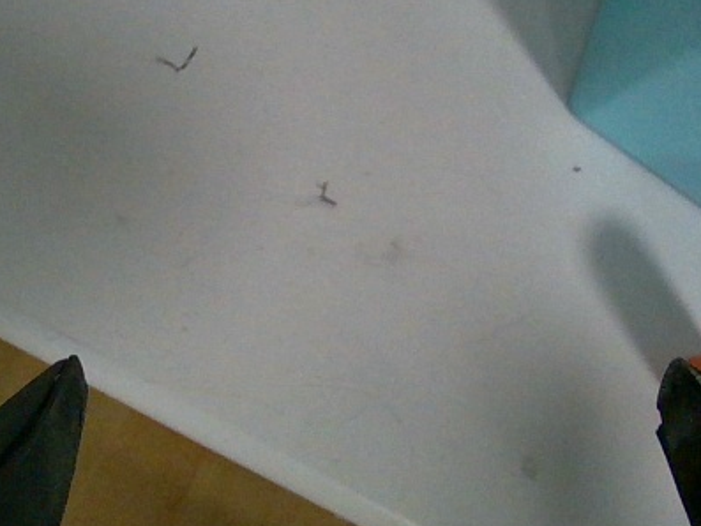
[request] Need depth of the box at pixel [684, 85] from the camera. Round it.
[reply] Roughly 35 cm.
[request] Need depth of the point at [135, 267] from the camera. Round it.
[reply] Roughly 28 cm.
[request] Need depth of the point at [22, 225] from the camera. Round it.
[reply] Roughly 26 cm.
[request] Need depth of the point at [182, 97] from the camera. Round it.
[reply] Roughly 31 cm.
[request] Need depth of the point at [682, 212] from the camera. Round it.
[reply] Roughly 43 cm.
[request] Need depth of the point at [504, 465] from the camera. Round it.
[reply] Roughly 33 cm.
